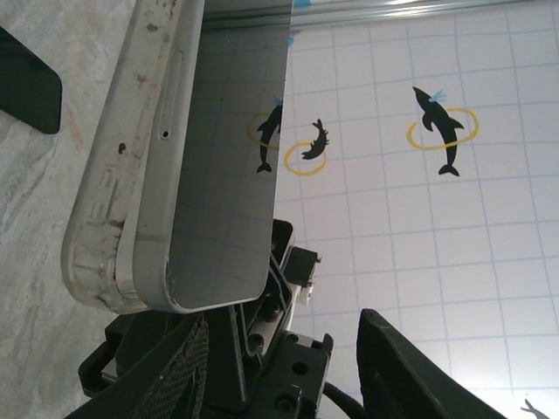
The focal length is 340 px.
In the left-right direction, how far is the phone from the fingers?
[A] 255 mm right
[B] 255 mm left
Answer: [B] 255 mm left
Using the camera on the wrist, should the hand be nudged up or down to point right at the phone?
[A] up
[B] down
Answer: [A] up
